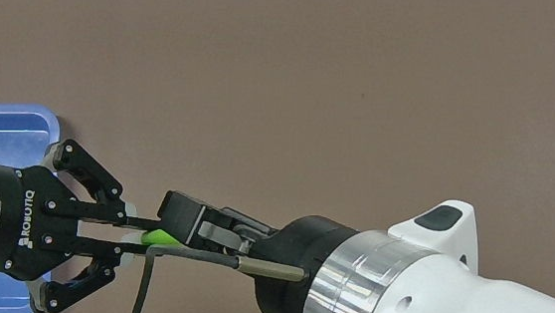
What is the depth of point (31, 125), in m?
0.877
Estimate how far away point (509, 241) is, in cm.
88.4
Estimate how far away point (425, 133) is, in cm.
89.9
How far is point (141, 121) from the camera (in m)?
0.897
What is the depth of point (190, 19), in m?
0.924
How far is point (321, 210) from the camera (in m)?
0.886
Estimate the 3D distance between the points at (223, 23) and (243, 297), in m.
0.372
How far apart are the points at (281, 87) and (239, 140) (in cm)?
9.1
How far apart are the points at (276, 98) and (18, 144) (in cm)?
34.0
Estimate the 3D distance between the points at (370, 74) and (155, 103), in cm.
28.8
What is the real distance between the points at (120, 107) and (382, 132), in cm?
34.6
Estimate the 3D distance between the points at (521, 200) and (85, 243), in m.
0.561
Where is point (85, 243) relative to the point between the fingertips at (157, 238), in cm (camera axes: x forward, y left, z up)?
-6.7, 3.5, -0.2
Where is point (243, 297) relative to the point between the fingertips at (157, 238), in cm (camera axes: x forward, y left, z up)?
27.6, -2.6, -8.1
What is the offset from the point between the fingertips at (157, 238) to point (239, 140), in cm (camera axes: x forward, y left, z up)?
30.8, -1.5, 12.2
